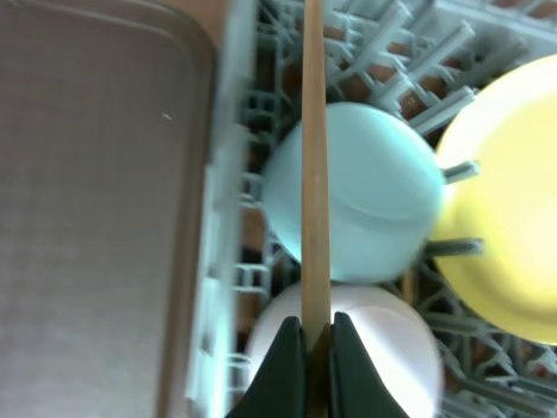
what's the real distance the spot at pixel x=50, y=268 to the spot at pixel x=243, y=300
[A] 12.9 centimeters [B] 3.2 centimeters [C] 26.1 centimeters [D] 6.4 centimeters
A
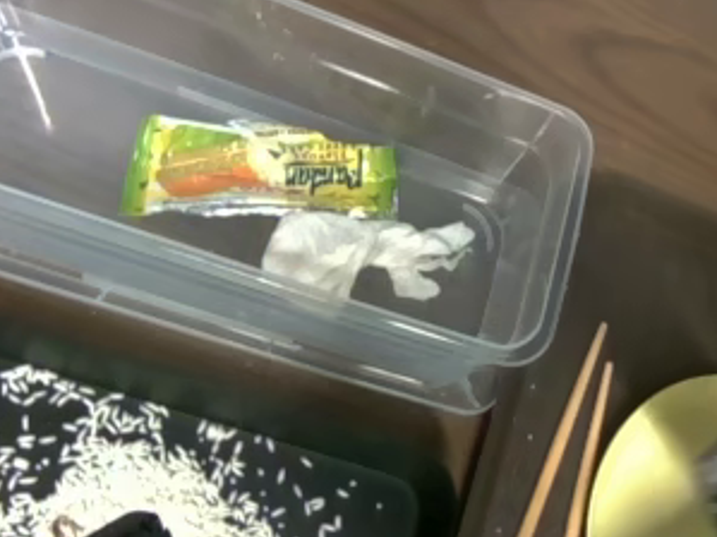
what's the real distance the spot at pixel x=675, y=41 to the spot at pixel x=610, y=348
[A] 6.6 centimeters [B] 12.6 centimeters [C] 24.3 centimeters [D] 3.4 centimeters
C
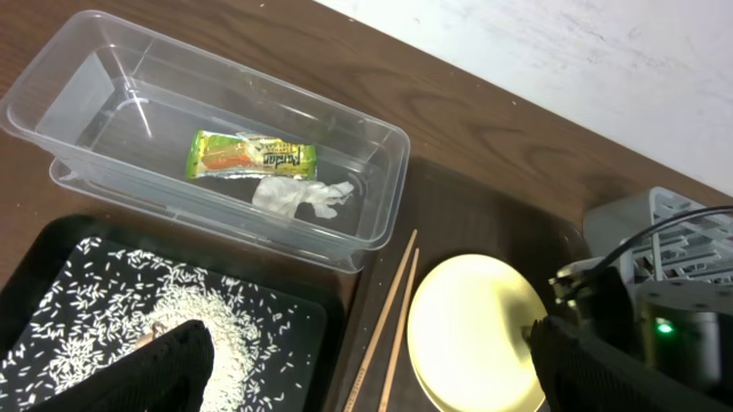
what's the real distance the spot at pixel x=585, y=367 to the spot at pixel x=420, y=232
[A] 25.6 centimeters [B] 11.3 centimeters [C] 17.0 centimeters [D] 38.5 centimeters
D
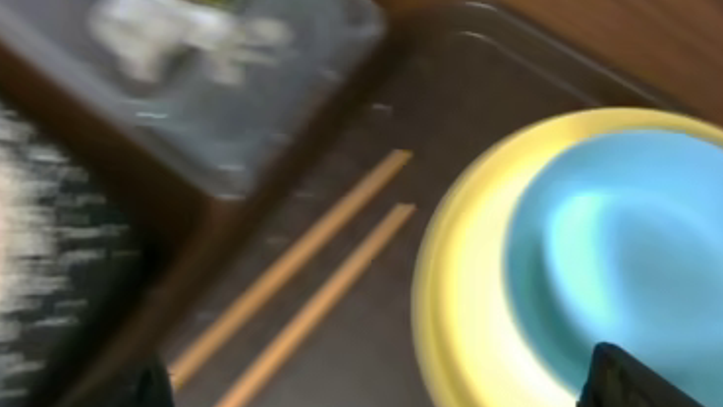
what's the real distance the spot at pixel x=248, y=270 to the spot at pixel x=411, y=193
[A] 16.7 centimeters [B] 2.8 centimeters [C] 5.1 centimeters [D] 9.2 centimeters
D
